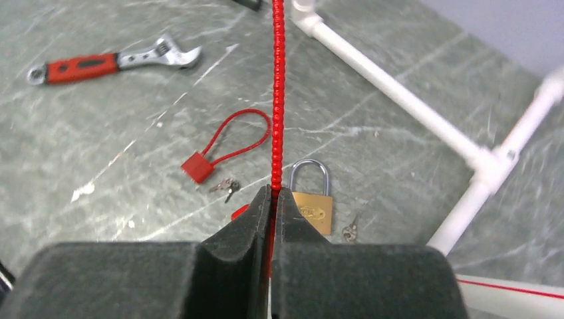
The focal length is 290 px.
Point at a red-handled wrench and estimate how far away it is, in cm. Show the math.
Location: (81, 68)
Edges: (31, 69), (201, 48)
Span in the image = sqrt((201 - 31)^2 + (69 - 48)^2) = 171 px
Actual span ≈ 25.2 cm
Distance from the camera = focal length * actual span / span in the image = 290 * 25.2 / 171 = 42.7 cm
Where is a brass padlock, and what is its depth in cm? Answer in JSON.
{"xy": [314, 204], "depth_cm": 37.4}
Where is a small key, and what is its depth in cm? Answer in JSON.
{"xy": [235, 185], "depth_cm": 39.3}
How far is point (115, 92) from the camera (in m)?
0.429
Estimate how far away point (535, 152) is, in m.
0.424
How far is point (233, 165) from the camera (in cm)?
40.3
